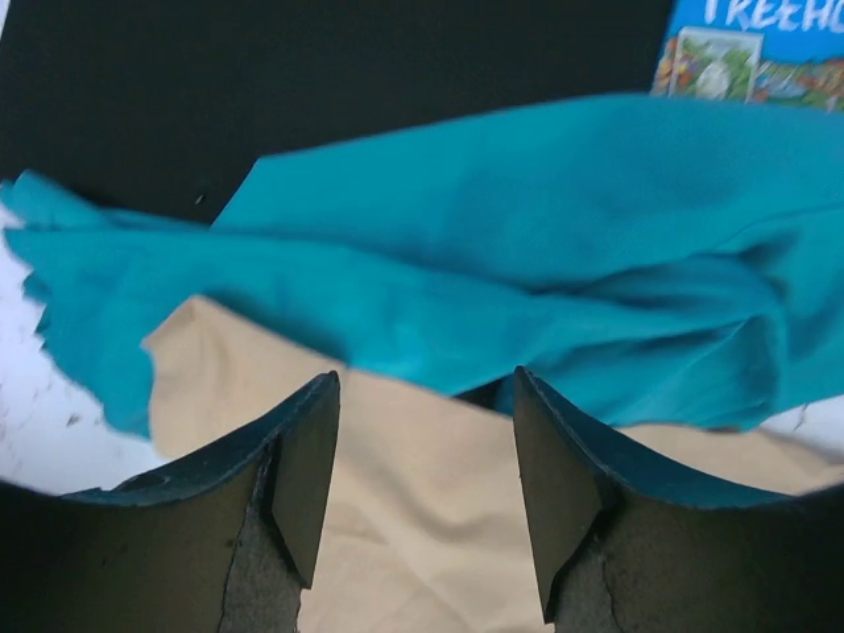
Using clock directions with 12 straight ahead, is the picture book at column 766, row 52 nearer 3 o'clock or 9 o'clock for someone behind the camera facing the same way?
3 o'clock
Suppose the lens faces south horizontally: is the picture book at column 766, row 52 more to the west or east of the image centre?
West
